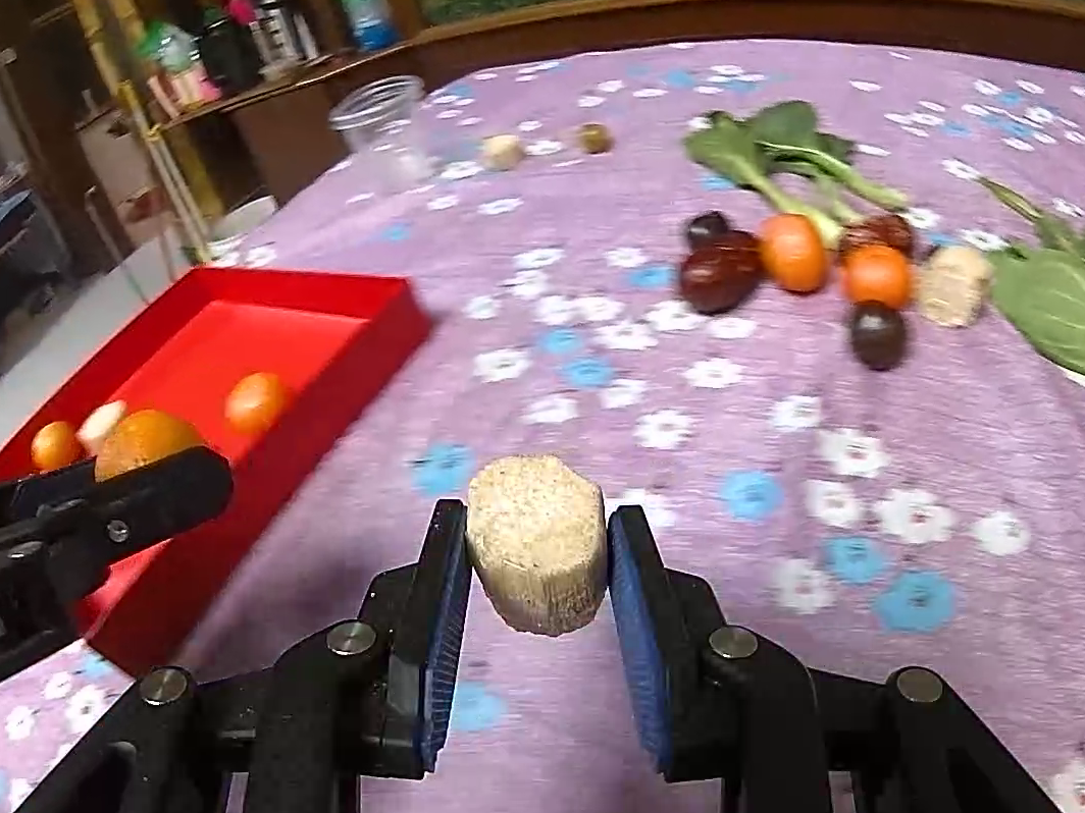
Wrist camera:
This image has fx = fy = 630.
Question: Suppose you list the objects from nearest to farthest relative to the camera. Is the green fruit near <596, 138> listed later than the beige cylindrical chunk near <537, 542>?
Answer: yes

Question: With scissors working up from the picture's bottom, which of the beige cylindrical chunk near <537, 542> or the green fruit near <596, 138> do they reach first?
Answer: the beige cylindrical chunk

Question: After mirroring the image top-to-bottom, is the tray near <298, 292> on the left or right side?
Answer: left

